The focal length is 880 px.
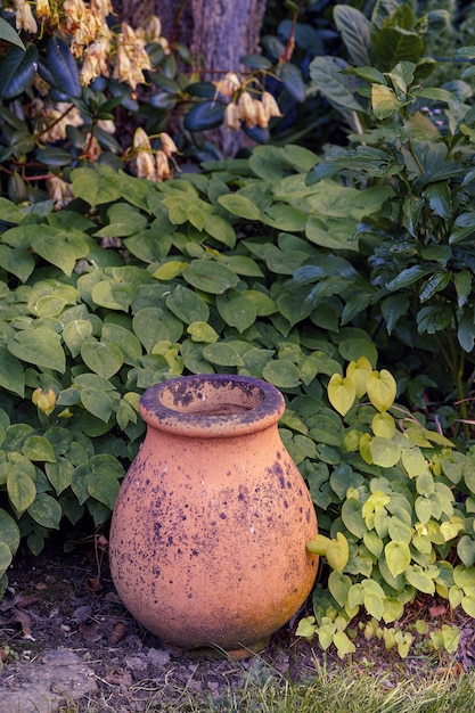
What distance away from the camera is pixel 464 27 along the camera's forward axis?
5367 millimetres

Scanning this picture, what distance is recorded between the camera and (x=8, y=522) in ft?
7.82

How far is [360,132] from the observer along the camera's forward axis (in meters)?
4.18

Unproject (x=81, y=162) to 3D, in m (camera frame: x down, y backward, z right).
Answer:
(-0.78, -3.56, -0.63)

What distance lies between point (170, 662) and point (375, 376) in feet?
3.30

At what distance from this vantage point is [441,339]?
321cm

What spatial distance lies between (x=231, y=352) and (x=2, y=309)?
742 millimetres

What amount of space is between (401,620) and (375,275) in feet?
3.51

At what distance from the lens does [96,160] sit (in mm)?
3674

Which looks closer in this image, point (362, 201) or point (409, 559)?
point (409, 559)

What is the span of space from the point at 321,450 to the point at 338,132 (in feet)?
11.1

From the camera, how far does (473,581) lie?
2.51 meters

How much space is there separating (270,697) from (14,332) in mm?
1312

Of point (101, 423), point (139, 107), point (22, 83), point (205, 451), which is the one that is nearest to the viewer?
point (205, 451)

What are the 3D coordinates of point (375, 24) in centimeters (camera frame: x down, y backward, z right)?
(-147, -392, 61)

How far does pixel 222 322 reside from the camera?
308 centimetres

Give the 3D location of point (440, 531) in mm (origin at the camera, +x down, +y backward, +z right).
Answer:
(504, -2545, 585)

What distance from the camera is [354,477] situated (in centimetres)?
262

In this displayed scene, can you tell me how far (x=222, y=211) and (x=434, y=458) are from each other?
1332 mm

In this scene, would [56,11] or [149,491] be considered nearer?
[149,491]

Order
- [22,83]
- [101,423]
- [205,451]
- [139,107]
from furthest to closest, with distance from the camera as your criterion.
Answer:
[139,107]
[22,83]
[101,423]
[205,451]

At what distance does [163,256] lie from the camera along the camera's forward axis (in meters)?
3.17

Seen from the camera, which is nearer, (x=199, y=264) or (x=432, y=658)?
(x=432, y=658)
